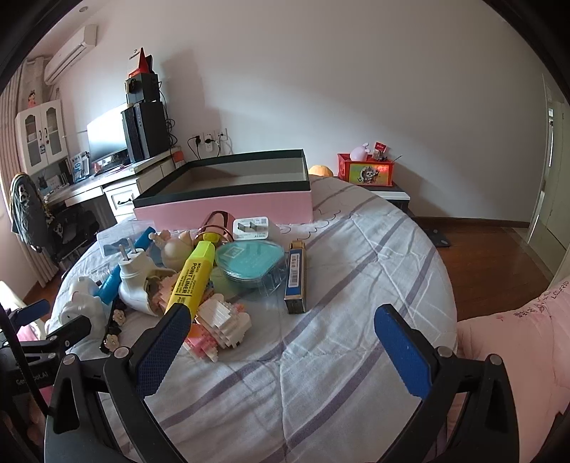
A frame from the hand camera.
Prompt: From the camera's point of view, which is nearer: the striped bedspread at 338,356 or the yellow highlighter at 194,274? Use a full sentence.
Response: When the striped bedspread at 338,356 and the yellow highlighter at 194,274 are compared by distance to the camera, the closer is the striped bedspread.

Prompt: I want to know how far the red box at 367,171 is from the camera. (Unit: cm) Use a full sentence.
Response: The range from the camera to the red box at 367,171 is 119.8 cm.

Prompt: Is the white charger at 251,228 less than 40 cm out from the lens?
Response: Yes

